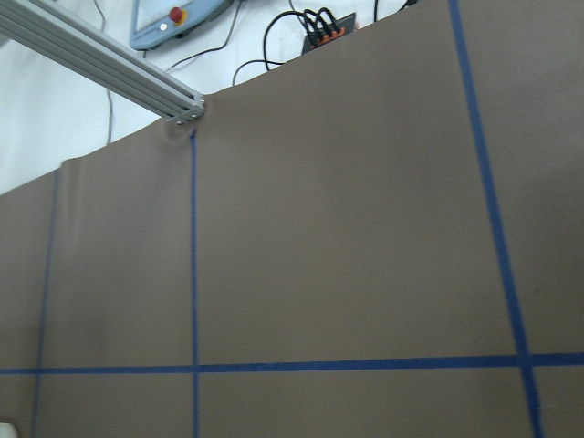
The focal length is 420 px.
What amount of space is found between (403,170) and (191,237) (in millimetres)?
323

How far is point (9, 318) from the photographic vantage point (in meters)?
0.861

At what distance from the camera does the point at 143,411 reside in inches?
23.39

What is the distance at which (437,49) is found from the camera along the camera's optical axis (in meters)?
0.467

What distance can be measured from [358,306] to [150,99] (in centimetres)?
40.9

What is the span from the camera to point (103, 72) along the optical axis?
53.8 centimetres

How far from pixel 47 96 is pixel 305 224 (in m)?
1.064

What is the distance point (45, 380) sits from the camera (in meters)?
0.745

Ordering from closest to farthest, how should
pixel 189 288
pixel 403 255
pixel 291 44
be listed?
pixel 403 255
pixel 189 288
pixel 291 44

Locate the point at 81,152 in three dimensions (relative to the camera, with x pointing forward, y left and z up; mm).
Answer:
(1042, 522, 160)

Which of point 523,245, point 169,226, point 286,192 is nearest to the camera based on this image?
point 523,245

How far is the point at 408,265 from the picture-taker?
0.434 meters

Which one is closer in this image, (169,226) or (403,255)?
(403,255)

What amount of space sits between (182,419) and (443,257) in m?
0.394

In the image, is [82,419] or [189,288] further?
[82,419]

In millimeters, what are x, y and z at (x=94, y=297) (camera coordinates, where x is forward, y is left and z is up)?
(715, 337, -136)

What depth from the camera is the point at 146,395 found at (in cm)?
59.8

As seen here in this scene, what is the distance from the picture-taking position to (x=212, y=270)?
0.581 metres

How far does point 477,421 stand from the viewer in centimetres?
37.0

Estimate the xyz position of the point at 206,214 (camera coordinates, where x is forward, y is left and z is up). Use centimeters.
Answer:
(60.9, 12.5, 0.4)

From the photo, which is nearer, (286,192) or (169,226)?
(286,192)

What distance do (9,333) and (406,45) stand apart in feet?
2.960

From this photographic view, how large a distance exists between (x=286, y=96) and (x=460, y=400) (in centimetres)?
41.5
